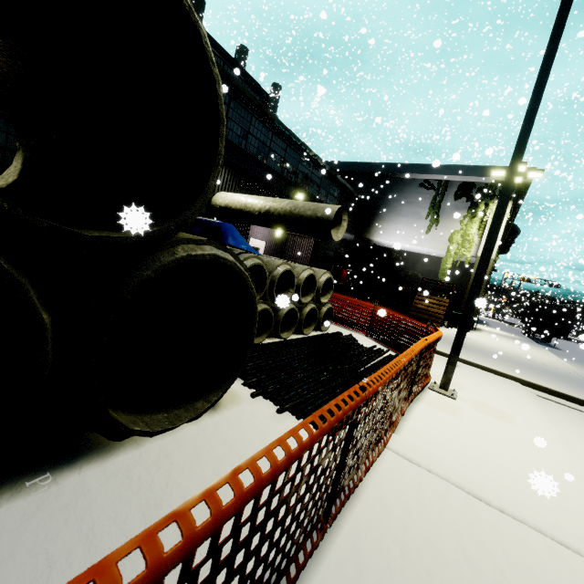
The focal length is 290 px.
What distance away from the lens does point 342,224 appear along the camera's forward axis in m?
9.41

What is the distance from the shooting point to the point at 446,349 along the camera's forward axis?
1054cm

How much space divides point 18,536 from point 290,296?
557cm

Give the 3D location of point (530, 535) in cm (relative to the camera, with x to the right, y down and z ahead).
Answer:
(206, 210, 253)

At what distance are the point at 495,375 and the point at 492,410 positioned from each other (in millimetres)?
3893

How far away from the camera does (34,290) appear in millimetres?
1794

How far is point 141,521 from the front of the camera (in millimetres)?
1979

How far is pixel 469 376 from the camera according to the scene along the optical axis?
8.05m

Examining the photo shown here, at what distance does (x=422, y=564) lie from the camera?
2.00m

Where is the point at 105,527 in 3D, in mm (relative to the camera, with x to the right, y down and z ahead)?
(-1201, 1518, 1879)

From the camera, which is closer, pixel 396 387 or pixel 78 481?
pixel 78 481

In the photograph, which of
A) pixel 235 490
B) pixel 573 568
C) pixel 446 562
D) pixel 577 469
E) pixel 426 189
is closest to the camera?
pixel 235 490

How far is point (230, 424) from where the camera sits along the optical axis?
10.7 ft

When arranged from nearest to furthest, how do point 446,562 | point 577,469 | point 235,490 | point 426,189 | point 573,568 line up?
point 235,490
point 446,562
point 573,568
point 577,469
point 426,189

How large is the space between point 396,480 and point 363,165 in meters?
24.2

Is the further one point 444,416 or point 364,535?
point 444,416

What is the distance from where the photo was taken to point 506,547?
231 centimetres

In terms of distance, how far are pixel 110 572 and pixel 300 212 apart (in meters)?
9.14

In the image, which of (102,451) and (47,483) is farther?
(102,451)

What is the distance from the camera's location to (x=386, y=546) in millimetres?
2084

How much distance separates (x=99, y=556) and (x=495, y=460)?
4.50 metres

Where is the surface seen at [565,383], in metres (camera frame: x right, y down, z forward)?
(8.94, 3.00, 9.55)

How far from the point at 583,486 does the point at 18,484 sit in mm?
6158
